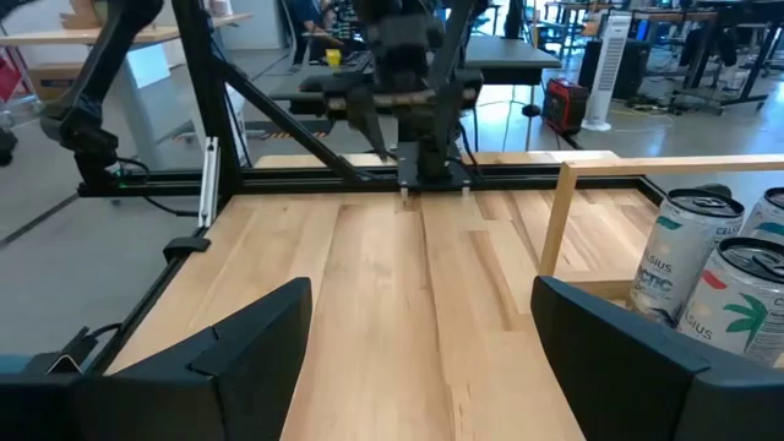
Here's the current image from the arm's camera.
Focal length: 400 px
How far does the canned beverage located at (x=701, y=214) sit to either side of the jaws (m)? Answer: right by 0.243 m
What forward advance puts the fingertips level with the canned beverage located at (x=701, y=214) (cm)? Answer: about 20.8 cm
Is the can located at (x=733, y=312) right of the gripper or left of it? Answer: right
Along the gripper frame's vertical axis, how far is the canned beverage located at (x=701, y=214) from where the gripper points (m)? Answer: down by 0.051 m
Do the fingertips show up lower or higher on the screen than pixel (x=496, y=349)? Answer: higher
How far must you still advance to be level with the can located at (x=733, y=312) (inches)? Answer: about 5.1 in
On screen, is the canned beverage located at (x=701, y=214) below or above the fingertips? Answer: above
